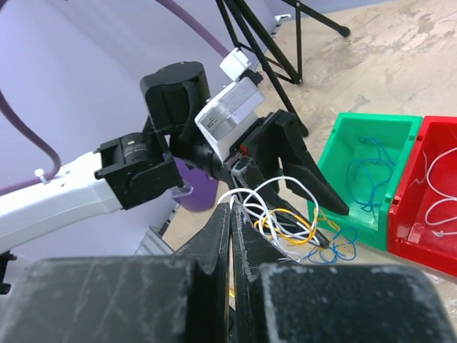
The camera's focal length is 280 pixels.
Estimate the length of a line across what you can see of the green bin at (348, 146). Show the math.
Actual size ≈ 16.9 cm
Edge pixels: (346, 226), (377, 114)
Apparent size = √((377 - 346)² + (226 - 114)²) = 116 px
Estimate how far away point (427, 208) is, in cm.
38.3
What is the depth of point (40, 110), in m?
0.567
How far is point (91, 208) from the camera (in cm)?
30.5
